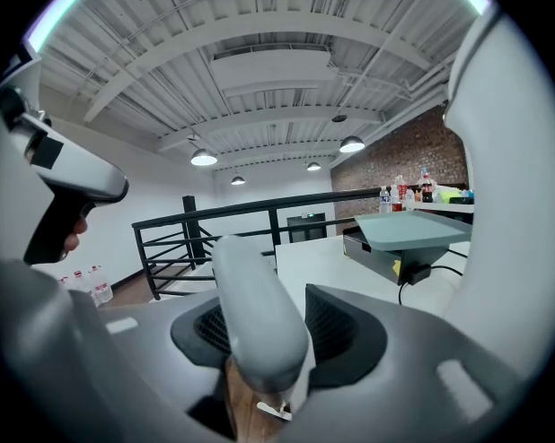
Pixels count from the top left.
From the look of it, the spot at pixel [384, 153] is 9.2 feet from the camera.
From the viewpoint of this photo, the spot at pixel [300, 101] is 7.4 feet away.
The picture puts the spot at pixel [312, 113] at a depth of 7.9 feet.
The distance separating the spot at pixel [300, 101] and the spot at pixel [197, 235] is roughly 10.9 feet.
